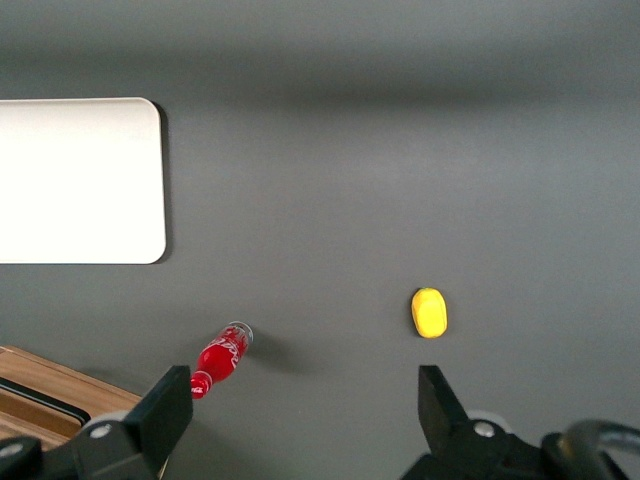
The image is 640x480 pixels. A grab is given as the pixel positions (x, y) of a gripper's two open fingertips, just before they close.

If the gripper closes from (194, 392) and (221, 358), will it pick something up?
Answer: Yes

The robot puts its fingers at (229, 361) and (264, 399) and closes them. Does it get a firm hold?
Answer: No

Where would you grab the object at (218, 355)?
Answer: [[193, 355], [228, 393]]

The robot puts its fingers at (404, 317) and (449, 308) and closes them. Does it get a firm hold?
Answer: Yes

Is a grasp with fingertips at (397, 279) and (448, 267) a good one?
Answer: No

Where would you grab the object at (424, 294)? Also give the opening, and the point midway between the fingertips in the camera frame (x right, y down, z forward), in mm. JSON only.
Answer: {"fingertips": [[405, 313], [447, 306]], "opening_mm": 70, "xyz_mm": [165, 113, 622]}

